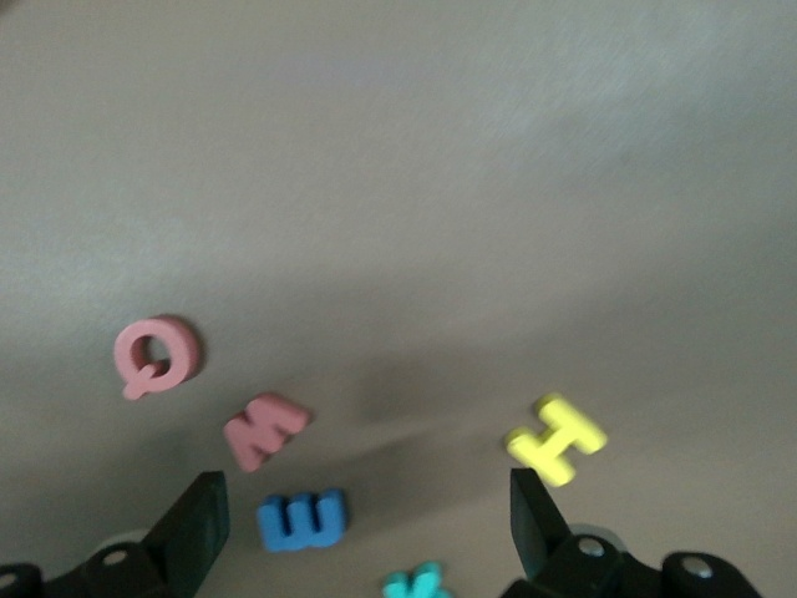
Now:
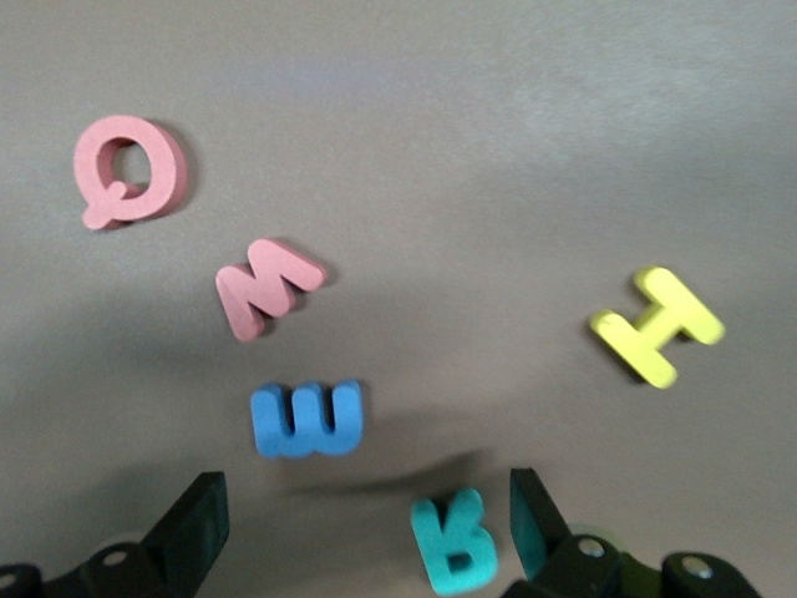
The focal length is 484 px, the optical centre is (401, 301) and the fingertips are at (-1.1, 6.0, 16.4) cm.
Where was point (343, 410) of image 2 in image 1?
[327, 511]
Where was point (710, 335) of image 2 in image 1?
[597, 446]
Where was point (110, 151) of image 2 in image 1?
[140, 343]
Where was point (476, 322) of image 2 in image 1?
[421, 443]
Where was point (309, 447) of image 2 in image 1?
[303, 542]
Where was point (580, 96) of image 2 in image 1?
[495, 282]
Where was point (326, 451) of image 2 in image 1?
[317, 544]
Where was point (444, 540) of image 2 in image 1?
out of view
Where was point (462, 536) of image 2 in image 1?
out of view
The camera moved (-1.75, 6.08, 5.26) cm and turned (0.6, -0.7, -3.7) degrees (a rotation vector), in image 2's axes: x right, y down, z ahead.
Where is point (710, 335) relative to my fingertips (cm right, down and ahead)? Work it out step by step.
In image 1: (597, 446)
Lens distortion: small
Without the rotation = (597, 446) rotated by (-0.6, 0.7, 3.7) degrees = (595, 465)
Shift in y = 465 − 335 = 130 px
Pixels from centre = 465 − 301 = 164 px
Depth = (focal length × move down − pixels from centre × move ahead) / shift = (484 × 6.08 − 164 × 5.26) / 130 = (2942.72 − 862.64) / 130 = 2080.08 / 130 = 16.0 cm
Right of the camera ≈ 10.4 cm
Down from the camera ≈ 1.2 cm
Offset = (right, down, depth) − fingertips = (10.4, 1.2, 16.0) − (-1.1, 6.0, 16.4) = (11.5, -4.8, -0.4) cm
Would closing now pinch that exact spot? no
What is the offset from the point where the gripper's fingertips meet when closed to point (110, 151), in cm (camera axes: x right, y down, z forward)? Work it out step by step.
In image 1: (140, 343)
Lens distortion: small
Without the rotation = (140, 343) rotated by (-0.6, 0.7, 3.7) degrees = (145, 331)
Shift in y = 331 − 151 = 180 px
Pixels from centre = 331 − 301 = 30 px
Depth = (focal length × move down − pixels from centre × move ahead) / shift = (484 × 6.08 − 30 × 5.26) / 180 = (2942.72 − 157.8) / 180 = 2784.92 / 180 = 15.5 cm
Right of the camera = (x − centre x) × depth / focal length = (110 − 401) × 15.5 / 484 = -9.3 cm
Down from the camera = (y − centre y) × depth / focal length = (151 − 301) × 15.5 / 484 = -4.8 cm
Offset = (right, down, depth) − fingertips = (-9.3, -4.8, 15.5) − (-1.1, 6.0, 16.4) = (-8.2, -10.8, -0.9) cm
Would closing now pinch that exact spot? no
